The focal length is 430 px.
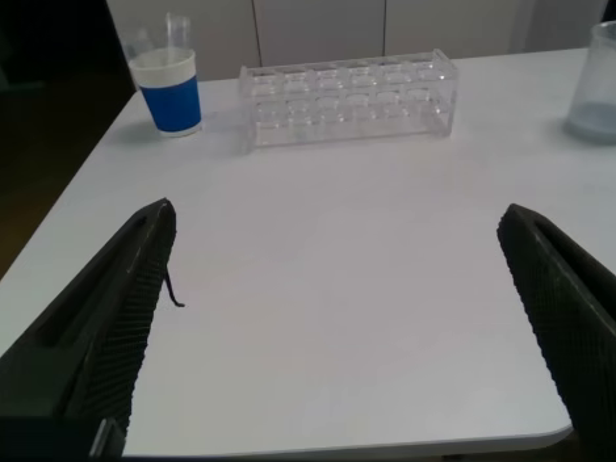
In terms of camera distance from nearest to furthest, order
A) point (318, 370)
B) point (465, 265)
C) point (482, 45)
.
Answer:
1. point (318, 370)
2. point (465, 265)
3. point (482, 45)

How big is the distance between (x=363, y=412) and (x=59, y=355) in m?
0.21

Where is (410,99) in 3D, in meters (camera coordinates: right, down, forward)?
(0.113, -0.146, 0.472)

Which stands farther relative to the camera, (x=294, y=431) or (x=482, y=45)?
(x=482, y=45)

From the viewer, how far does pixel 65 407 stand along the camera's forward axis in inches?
2.57

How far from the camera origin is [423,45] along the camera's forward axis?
1281 millimetres

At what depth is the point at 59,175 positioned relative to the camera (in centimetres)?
194.6

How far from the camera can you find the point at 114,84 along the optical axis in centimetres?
271.2

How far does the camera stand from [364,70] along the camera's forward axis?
49.8cm

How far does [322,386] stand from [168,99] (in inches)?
15.19

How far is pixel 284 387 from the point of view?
0.27 metres

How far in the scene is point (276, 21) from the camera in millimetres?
1290

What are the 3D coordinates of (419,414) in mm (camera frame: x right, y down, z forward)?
(65, 107, 249)

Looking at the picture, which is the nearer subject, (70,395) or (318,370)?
(70,395)

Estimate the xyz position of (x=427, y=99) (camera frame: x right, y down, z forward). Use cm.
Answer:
(13.2, -14.6, 47.0)

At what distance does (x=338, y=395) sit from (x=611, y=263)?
237mm

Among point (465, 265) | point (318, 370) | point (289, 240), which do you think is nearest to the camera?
point (318, 370)

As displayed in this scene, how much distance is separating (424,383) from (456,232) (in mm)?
147

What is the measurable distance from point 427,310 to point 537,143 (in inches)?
10.82

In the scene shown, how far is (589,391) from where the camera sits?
8.1 centimetres

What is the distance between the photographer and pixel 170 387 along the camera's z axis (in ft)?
0.89

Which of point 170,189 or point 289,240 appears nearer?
point 289,240

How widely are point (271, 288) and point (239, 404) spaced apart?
0.10m
